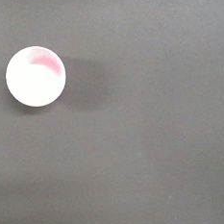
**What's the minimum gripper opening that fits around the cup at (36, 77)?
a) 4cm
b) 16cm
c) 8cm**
c

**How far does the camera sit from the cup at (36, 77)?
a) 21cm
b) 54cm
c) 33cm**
b

